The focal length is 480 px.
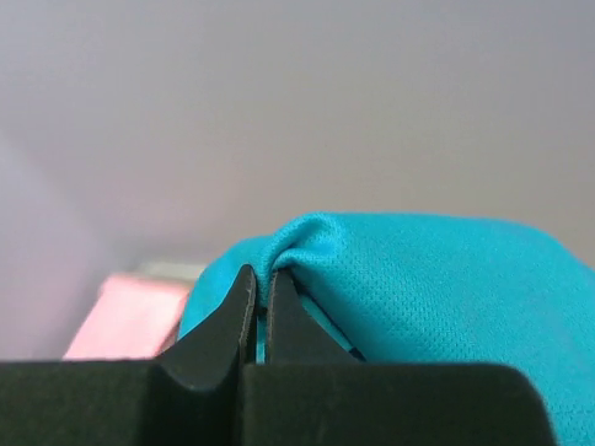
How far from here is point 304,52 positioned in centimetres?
44.8

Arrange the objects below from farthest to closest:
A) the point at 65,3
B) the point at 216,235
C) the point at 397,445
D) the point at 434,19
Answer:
the point at 216,235
the point at 65,3
the point at 434,19
the point at 397,445

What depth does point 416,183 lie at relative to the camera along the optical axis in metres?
0.54

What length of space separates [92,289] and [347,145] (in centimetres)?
70.5

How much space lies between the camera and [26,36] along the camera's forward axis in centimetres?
56.4

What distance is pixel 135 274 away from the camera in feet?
3.32

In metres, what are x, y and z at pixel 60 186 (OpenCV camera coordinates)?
(-0.432, -0.067, 0.864)

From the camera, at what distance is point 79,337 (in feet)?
2.86

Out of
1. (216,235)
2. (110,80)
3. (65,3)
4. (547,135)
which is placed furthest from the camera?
(216,235)

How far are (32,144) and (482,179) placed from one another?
68.9cm

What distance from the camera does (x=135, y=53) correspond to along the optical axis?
0.53 m

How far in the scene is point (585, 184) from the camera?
1.505 ft

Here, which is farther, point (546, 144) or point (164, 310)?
point (164, 310)

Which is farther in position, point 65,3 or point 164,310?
point 164,310

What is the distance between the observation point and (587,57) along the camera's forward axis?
0.36 metres

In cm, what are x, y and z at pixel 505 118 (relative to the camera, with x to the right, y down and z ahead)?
(18.6, -9.3, 43.1)

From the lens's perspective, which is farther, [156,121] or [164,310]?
[164,310]

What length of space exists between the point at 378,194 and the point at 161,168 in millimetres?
321

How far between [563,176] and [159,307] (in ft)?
2.08

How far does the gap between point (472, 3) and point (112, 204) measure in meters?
0.68

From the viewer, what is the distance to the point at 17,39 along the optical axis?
1.883 feet

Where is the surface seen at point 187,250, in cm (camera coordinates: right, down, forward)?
(-20.2, 4.9, 88.1)

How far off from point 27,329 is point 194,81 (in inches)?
24.63
